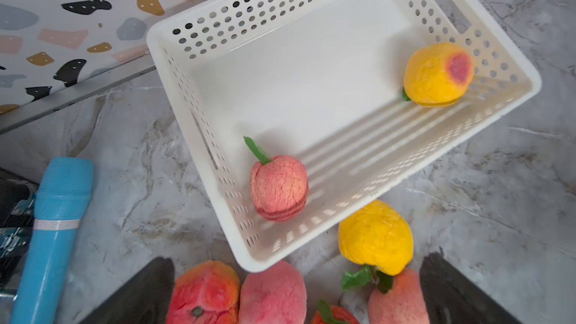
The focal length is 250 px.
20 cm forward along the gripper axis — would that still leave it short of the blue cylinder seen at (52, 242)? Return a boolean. false
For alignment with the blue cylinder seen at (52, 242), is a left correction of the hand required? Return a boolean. true
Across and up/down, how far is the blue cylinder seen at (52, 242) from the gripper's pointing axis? left: 24.5 cm; down: 12.5 cm
